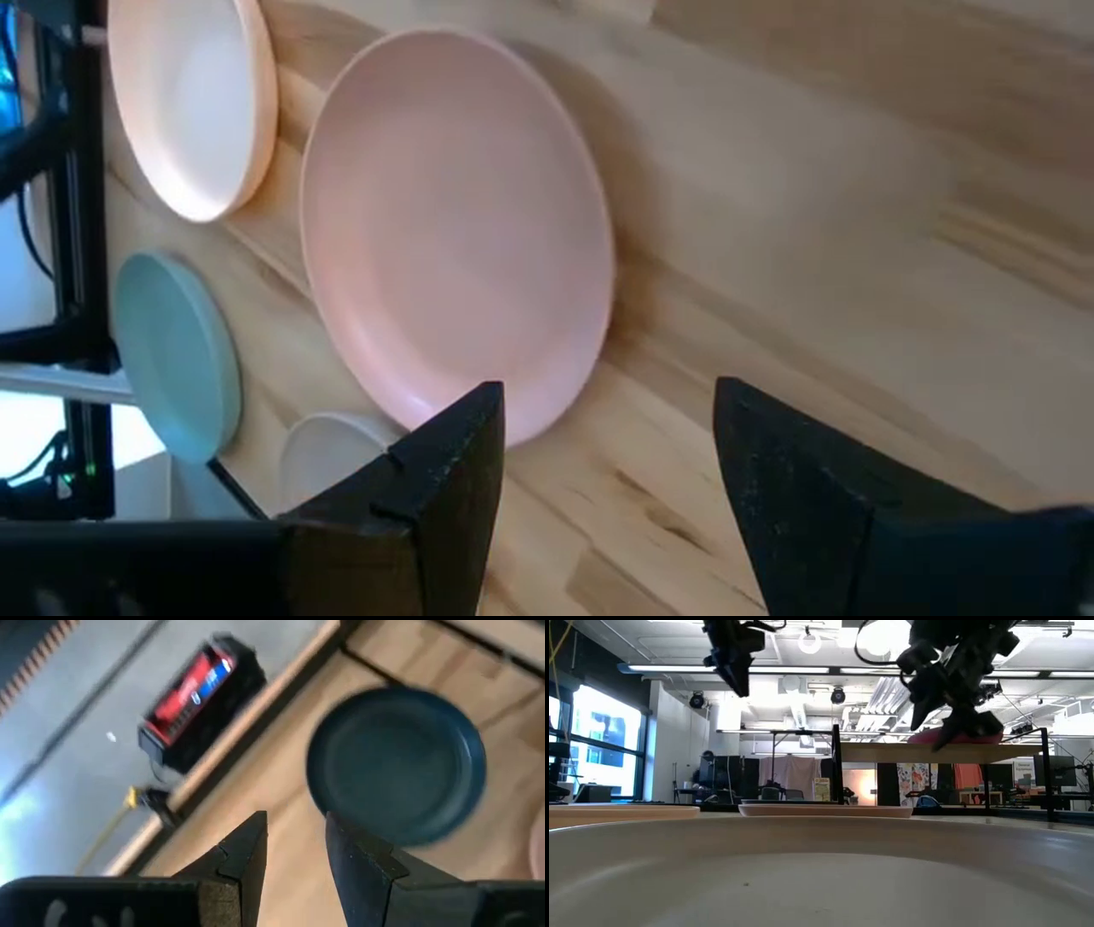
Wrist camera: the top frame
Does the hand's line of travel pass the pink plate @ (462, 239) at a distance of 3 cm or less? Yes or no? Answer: no
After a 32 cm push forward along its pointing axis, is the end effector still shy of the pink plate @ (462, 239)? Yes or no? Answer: no
